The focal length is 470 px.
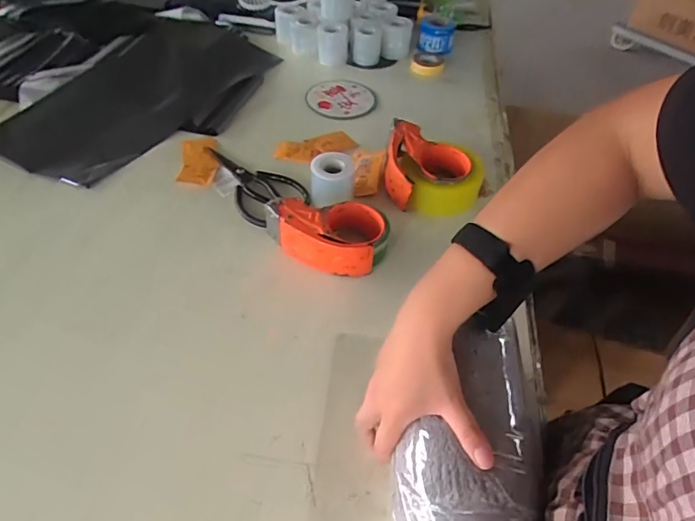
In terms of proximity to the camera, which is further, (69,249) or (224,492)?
(69,249)

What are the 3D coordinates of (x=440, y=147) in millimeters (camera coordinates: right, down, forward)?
(146, -177, 742)

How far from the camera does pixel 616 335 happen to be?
1.217 meters

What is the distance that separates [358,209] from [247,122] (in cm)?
33.8

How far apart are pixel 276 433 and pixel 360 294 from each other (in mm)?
205

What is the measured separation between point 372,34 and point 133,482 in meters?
0.967

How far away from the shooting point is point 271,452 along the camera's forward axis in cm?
47.6

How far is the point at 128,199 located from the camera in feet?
2.303

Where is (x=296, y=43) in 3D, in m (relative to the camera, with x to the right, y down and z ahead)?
(-0.114, -0.485, 1.055)

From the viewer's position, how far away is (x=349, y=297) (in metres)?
0.608

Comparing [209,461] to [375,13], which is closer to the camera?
[209,461]

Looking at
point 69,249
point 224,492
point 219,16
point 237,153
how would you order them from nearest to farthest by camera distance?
point 224,492
point 69,249
point 237,153
point 219,16

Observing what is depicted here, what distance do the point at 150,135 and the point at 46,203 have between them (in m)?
0.219

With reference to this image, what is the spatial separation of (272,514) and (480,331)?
25.7 centimetres

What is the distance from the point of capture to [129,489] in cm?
45.2

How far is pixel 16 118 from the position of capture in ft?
2.750

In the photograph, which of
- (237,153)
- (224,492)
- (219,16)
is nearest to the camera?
(224,492)

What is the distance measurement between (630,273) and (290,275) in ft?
3.697

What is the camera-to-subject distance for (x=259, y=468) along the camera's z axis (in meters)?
0.464

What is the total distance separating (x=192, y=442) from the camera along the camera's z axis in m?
0.477

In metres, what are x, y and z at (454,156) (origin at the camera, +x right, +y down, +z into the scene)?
(0.169, -0.164, 0.746)

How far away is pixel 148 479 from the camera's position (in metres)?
0.454

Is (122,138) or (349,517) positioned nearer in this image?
(349,517)
